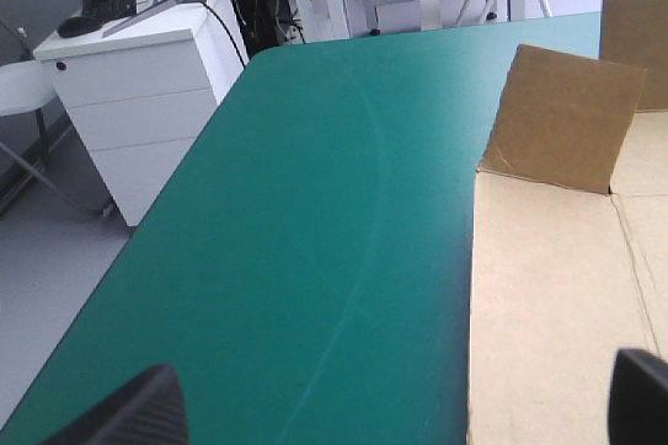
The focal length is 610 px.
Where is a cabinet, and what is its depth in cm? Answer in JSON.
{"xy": [148, 87], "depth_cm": 160.0}
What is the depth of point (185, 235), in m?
0.475
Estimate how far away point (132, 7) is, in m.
1.616
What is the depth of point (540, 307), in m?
0.362
